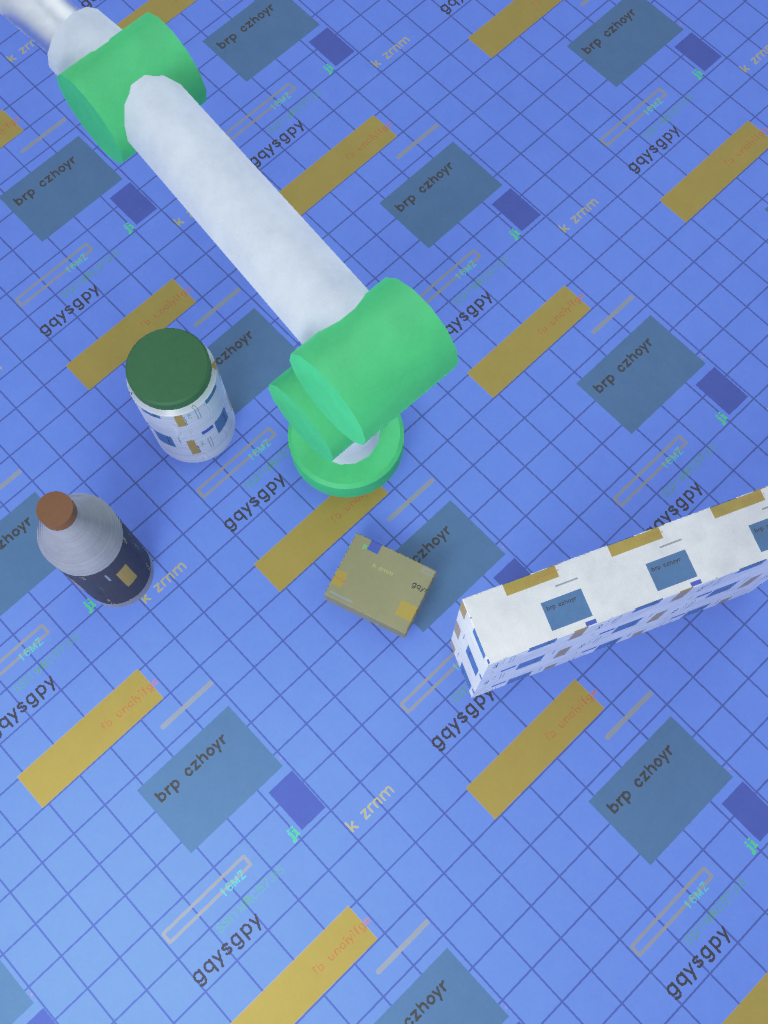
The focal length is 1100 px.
the bottle seen at 93,548 depth value:
36.9 inches
the box seen at 380,585 depth value:
42.1 inches
the point at 427,100 depth value:
49.7 inches
